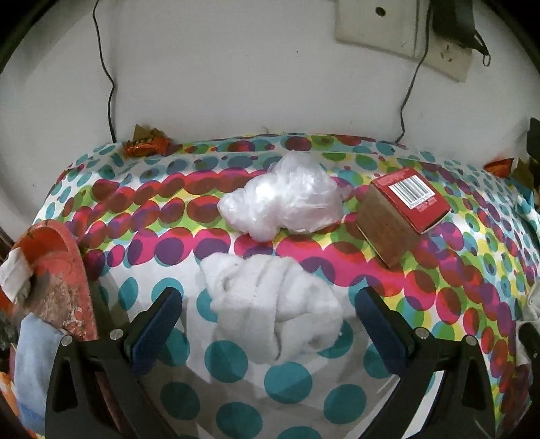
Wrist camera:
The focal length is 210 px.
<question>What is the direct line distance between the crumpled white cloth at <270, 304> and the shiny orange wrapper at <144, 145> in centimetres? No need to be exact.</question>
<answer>24cm</answer>
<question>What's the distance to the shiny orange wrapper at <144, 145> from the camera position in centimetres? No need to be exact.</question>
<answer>21cm</answer>
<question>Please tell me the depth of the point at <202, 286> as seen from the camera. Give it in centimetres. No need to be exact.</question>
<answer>12cm</answer>
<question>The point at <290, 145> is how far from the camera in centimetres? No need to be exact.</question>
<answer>21cm</answer>
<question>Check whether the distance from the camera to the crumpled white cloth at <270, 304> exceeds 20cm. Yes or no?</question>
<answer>No</answer>
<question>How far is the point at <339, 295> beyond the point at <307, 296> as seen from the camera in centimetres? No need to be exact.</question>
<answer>3cm</answer>
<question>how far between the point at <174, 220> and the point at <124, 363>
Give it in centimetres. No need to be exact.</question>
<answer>12cm</answer>
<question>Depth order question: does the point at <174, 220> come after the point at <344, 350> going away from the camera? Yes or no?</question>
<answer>Yes</answer>
